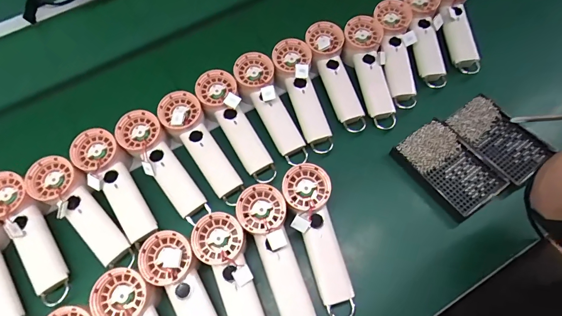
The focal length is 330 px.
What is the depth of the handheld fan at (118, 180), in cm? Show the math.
Edge pixels: (81, 132), (154, 232)
True size ≈ 17.8 cm
Apparent size = √((154 − 81)² + (232 − 132)²) = 124 px
Depth = focal length × true size / apparent size = 330 × 17.8 / 124 = 47.4 cm
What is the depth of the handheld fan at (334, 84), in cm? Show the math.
Edge pixels: (318, 21), (361, 132)
True size ≈ 19.5 cm
Apparent size = √((361 − 318)² + (132 − 21)²) = 119 px
Depth = focal length × true size / apparent size = 330 × 19.5 / 119 = 54.1 cm
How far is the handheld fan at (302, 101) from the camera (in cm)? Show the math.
Edge pixels: (287, 38), (317, 153)
True size ≈ 18.5 cm
Apparent size = √((317 − 287)² + (153 − 38)²) = 119 px
Depth = focal length × true size / apparent size = 330 × 18.5 / 119 = 51.3 cm
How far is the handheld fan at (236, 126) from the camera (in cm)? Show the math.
Edge pixels: (207, 71), (263, 183)
True size ≈ 18.8 cm
Apparent size = √((263 − 207)² + (183 − 71)²) = 125 px
Depth = focal length × true size / apparent size = 330 × 18.8 / 125 = 49.6 cm
